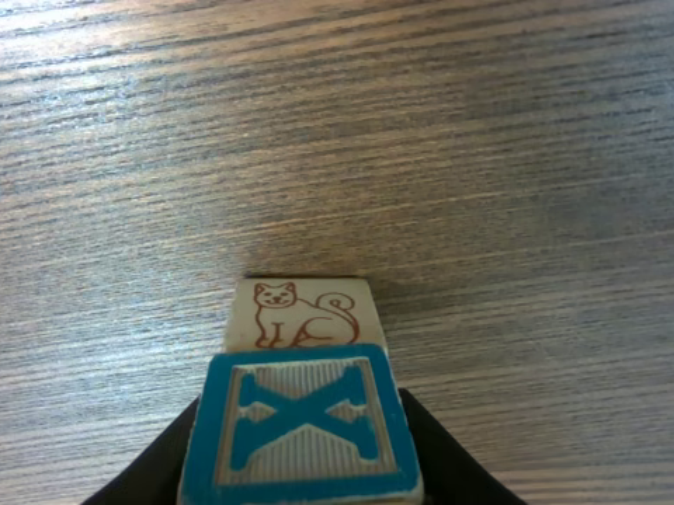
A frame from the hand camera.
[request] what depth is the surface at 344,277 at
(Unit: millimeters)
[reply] 111
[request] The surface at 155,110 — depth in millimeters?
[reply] 93
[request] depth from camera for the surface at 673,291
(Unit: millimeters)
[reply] 118
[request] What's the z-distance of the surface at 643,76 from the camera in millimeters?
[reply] 97
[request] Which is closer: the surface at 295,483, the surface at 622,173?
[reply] surface at 295,483
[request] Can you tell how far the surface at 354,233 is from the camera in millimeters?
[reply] 106
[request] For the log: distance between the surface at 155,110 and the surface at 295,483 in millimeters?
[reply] 76
